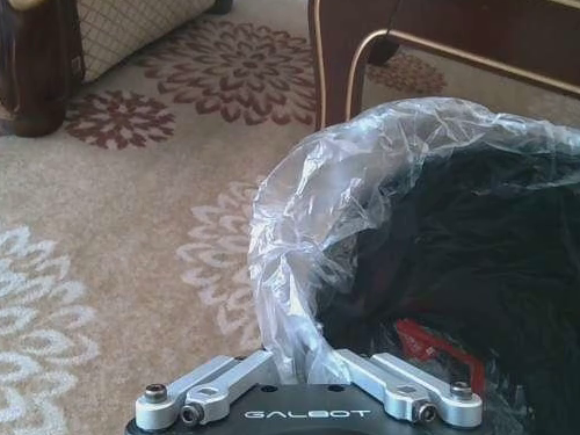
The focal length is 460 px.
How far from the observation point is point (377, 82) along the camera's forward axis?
1.267 m

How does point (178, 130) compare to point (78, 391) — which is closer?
point (78, 391)

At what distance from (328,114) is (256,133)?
25.2 centimetres

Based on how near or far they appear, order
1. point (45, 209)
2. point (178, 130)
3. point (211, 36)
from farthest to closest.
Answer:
point (211, 36) > point (178, 130) > point (45, 209)

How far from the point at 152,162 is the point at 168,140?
0.080m

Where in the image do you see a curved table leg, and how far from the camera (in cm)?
(343,60), 68.6 cm

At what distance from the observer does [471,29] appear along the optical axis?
0.604 metres

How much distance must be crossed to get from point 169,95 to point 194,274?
51.1cm

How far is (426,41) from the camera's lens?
63.1 centimetres

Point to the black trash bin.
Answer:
(499, 305)

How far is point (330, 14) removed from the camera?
652 millimetres

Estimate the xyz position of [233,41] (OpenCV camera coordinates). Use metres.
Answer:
(-0.157, -0.488, 1.285)

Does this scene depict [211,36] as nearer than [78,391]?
No

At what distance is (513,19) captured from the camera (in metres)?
0.582

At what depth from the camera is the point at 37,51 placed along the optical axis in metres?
0.713

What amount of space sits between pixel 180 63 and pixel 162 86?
0.127 metres

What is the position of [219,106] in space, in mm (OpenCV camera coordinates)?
(-156, -245, 1017)

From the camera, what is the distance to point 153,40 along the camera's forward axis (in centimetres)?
108.2

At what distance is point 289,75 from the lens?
1192mm
